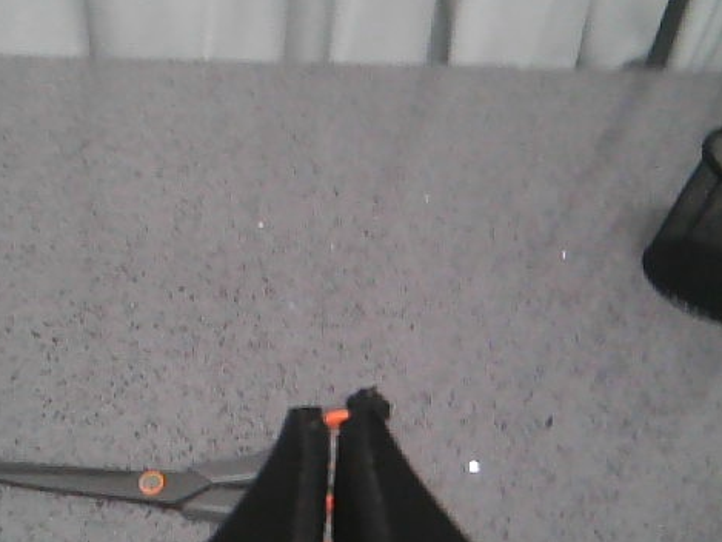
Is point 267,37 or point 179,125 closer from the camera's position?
point 179,125

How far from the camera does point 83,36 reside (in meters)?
0.592

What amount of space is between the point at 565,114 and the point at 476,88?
3.10 inches

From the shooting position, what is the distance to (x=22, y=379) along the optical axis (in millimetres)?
373

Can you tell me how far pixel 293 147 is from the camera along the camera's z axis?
0.551 meters

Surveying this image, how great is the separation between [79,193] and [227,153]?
10.6cm

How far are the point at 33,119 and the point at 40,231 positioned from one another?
4.65 inches

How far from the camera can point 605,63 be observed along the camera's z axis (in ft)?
2.561

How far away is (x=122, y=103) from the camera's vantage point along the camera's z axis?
55.3 cm

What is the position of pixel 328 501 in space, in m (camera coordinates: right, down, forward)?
(-0.004, 0.029, 0.098)

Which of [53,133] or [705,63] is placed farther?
[705,63]

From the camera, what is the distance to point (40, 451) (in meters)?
0.348

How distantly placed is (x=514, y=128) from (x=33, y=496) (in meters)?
0.448

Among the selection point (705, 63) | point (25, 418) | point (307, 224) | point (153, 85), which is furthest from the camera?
point (705, 63)

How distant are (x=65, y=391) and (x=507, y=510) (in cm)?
22.1

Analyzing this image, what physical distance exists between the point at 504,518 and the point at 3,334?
0.871 feet

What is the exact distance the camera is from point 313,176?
529mm

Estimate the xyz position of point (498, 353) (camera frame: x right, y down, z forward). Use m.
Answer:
(0.078, 0.047, 0.438)

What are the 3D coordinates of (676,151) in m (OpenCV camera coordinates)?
(0.259, -0.099, 0.635)

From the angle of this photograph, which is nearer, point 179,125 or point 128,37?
point 179,125

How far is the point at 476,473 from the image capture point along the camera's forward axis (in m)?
0.379

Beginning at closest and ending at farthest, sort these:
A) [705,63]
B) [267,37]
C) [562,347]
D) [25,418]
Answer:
[25,418] < [562,347] < [267,37] < [705,63]

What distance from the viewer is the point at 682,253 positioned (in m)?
0.489
